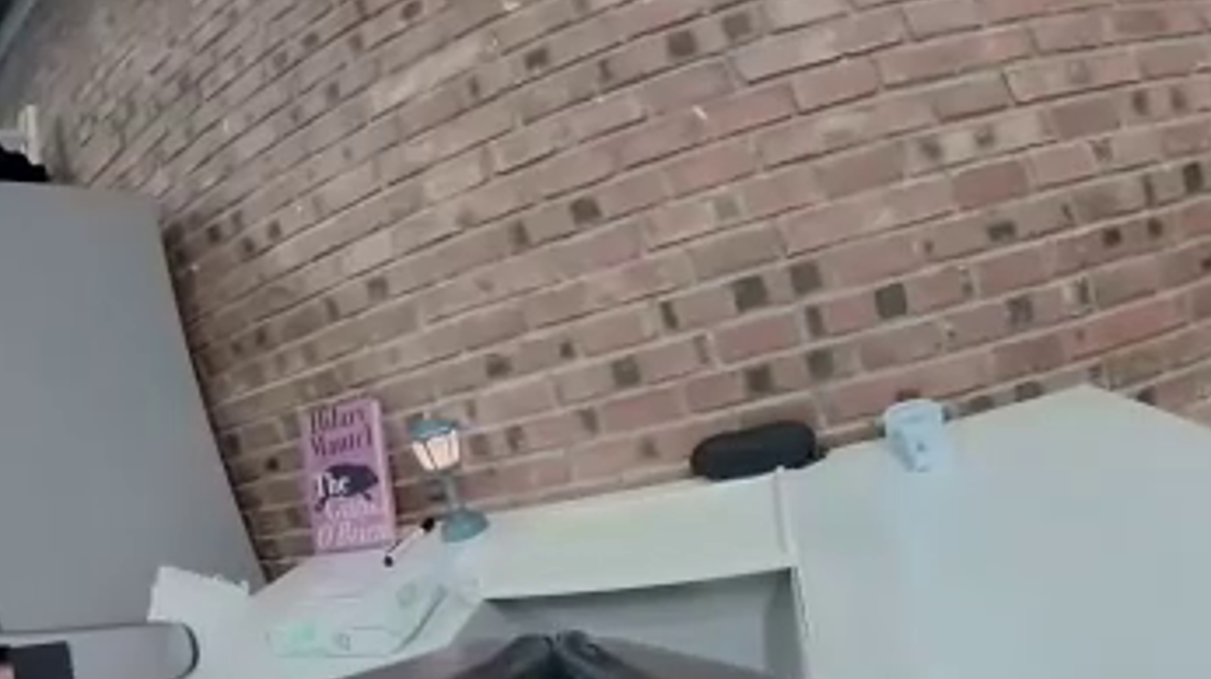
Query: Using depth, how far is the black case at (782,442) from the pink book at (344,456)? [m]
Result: 0.672
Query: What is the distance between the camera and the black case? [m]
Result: 0.627
